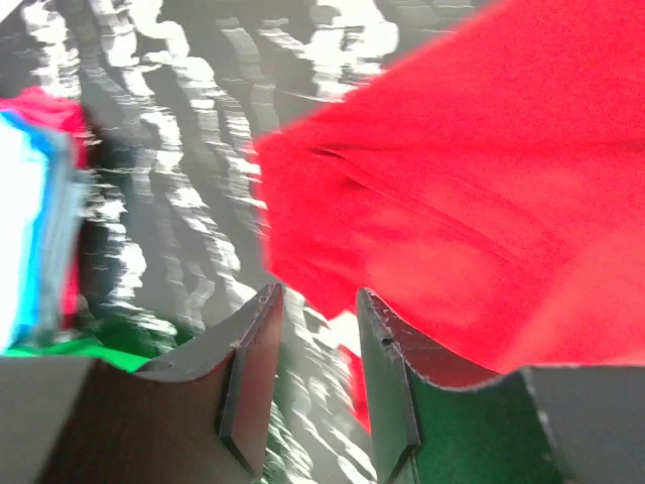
Input: camera-to-spot at pixel 15,130 minus camera-to-spot at pixel 534,52?
Output: ~2.8 inches
Input: camera-to-spot at pixel 41,270 minus camera-to-spot at pixel 473,249?
Output: ~3.6 inches
Input: camera-to-spot at pixel 482,210 minus camera-to-spot at pixel 382,468?
Output: ~6.6 inches
Input: How far from the camera would you say the spot at pixel 334,115 is?
Output: ~10.8 inches
Input: distance the spot at pixel 382,468 and the spot at pixel 534,52
Output: ~9.8 inches
Input: Find the distance between the spot at pixel 41,270 and the spot at pixel 15,130.
Output: ~4.9 inches
